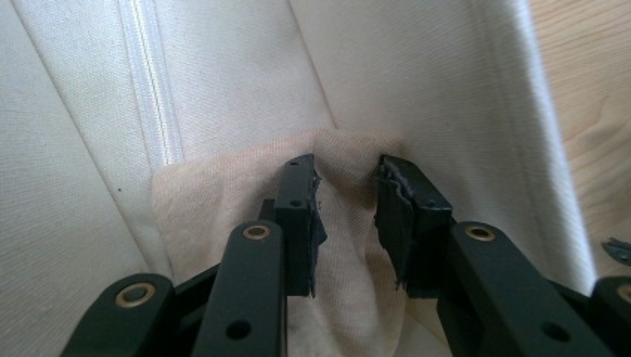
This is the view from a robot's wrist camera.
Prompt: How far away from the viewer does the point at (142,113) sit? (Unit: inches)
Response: 4.9

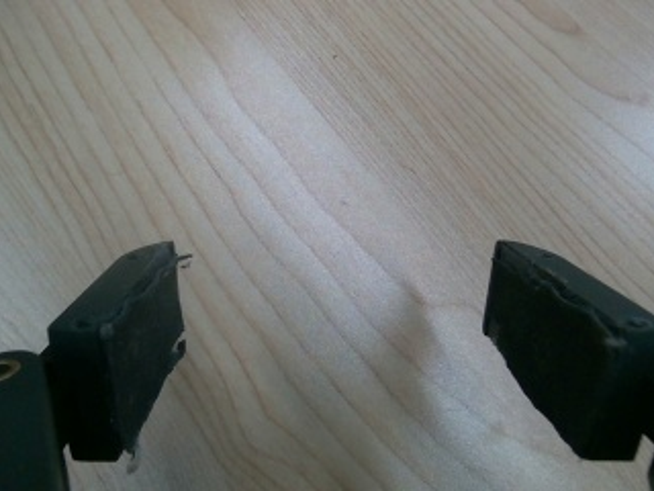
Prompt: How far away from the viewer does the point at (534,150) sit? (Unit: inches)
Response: 6.1

